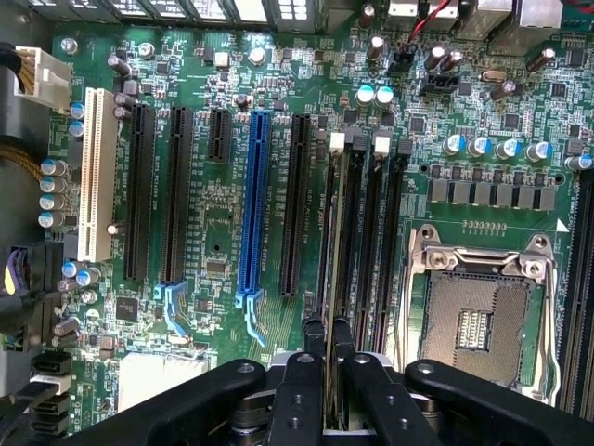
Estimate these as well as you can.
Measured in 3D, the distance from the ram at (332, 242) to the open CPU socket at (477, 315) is eight centimetres.
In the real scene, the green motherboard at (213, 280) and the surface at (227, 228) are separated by three centimetres, point to point.
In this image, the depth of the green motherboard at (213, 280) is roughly nineteen centimetres.
